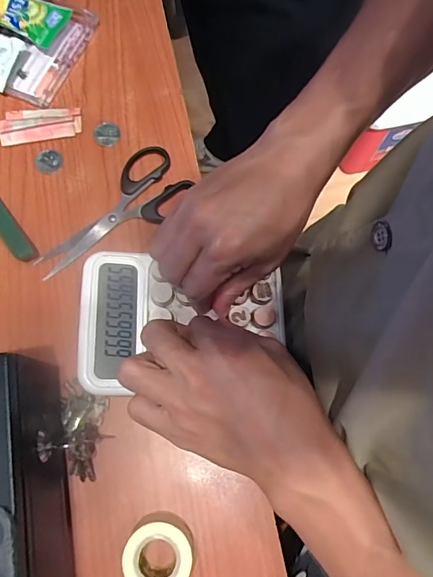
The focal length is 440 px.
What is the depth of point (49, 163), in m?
0.387
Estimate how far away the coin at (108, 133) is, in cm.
39.7
